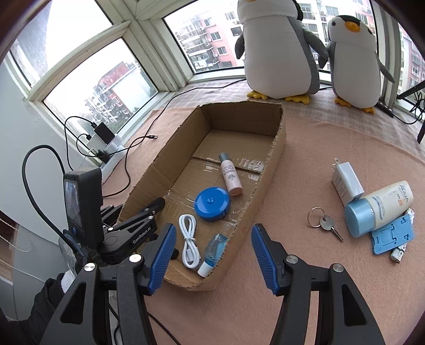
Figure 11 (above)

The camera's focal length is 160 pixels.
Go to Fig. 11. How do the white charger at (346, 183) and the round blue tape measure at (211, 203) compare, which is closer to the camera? the white charger
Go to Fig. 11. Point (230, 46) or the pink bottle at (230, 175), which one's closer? the pink bottle at (230, 175)
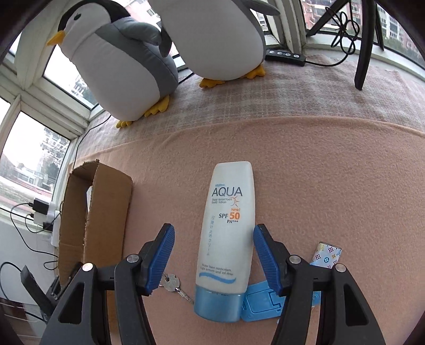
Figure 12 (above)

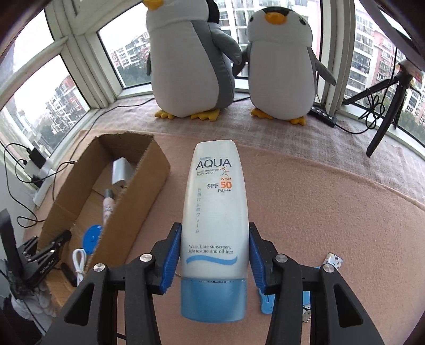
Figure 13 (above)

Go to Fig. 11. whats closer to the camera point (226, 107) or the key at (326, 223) the key at (326, 223)
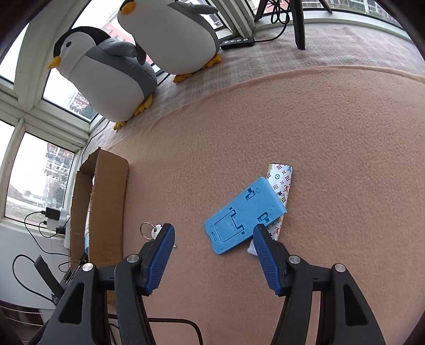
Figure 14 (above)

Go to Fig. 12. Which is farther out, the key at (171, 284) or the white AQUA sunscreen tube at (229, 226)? the key
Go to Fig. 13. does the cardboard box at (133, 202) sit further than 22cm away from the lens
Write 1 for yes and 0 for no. 0
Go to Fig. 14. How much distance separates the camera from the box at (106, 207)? about 21.1cm
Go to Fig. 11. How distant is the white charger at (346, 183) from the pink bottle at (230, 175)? about 15.6cm
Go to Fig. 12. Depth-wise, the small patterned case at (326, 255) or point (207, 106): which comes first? the small patterned case at (326, 255)
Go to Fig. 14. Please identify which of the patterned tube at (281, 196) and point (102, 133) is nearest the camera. the patterned tube at (281, 196)
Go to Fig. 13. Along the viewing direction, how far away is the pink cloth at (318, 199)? about 18.0cm
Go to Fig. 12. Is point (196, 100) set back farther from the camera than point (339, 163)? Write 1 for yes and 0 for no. 1
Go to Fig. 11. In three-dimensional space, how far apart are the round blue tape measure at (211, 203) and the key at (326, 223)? about 15.1cm
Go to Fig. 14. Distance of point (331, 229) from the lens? about 10.7cm
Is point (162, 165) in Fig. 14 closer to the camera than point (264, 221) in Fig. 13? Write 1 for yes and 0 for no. 0
